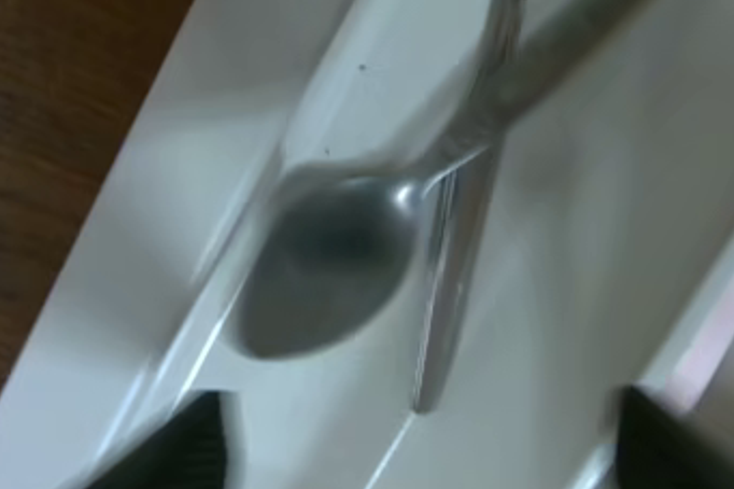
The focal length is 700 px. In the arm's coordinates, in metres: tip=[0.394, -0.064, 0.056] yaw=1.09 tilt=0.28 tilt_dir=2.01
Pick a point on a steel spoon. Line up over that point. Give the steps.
Steel spoon: at (334, 253)
Where the gripper would land: (373, 260)
Offset right in the picture ≈ -0.009 m
Offset up in the picture ≈ 0.002 m
Picture right, in the arm's axes = (cos(yaw), sin(yaw)) = (cos(1.09), sin(1.09)) = (0.462, 0.887)
Picture up, in the arm's axes = (-sin(yaw), cos(yaw)) = (-0.887, 0.462)
Move = offset right × picture right + offset up × picture up = -0.009 × (0.462, 0.887) + 0.002 × (-0.887, 0.462) = (-0.006, -0.007) m
Goal = tip + move = (0.394, -0.064) + (-0.006, -0.007) = (0.388, -0.071) m
Length of the move = √((-0.006)² + (-0.007)²) = 0.009 m
Lined up to begin with (within 0.02 m)? 0.009 < 0.02, so yes
